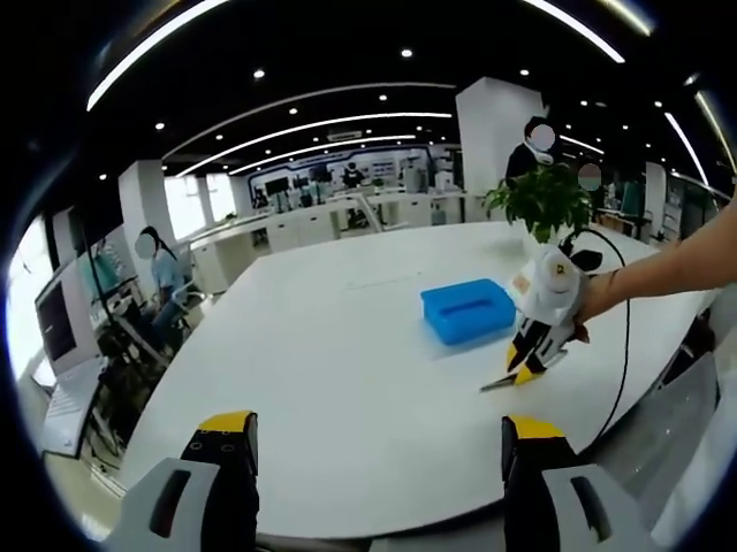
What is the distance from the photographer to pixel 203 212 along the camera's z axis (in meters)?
4.314

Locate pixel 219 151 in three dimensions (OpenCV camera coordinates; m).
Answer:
(-3.402, -3.067, 3.576)

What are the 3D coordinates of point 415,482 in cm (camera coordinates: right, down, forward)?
(3.7, 20.3, 20.9)

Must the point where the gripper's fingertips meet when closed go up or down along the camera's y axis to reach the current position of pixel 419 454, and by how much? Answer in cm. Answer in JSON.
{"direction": "down", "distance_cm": 12.6}

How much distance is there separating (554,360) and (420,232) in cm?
93.2

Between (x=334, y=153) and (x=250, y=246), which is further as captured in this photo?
(x=334, y=153)

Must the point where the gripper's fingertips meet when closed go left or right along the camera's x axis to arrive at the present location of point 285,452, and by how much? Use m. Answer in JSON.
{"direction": "left", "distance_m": 0.129}

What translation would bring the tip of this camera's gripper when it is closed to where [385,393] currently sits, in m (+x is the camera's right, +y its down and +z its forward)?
(0.002, 0.081, 0.218)

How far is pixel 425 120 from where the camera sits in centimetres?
432.5

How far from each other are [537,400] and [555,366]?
8.6 cm

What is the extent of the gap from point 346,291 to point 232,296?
0.433 meters

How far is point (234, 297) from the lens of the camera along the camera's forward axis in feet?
2.341

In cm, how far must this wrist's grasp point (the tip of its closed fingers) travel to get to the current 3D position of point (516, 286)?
18.3

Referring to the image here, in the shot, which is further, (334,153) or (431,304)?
(334,153)

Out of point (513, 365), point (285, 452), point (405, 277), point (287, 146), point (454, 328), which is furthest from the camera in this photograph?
point (287, 146)

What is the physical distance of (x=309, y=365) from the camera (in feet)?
1.326

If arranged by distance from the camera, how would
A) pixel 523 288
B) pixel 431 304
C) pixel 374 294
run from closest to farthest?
pixel 523 288 → pixel 431 304 → pixel 374 294

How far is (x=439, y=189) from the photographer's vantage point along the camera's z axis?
10.946 ft

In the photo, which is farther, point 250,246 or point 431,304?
point 250,246

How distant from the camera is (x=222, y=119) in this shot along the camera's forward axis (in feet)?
7.788

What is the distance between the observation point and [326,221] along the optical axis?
8.578ft

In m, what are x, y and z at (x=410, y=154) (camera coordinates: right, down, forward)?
(0.634, -3.126, 4.665)

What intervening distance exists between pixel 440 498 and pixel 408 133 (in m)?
5.854

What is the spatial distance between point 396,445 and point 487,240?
860 mm

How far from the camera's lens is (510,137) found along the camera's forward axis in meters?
2.336

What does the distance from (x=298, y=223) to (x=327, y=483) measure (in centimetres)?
271.1

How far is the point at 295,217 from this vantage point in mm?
2523
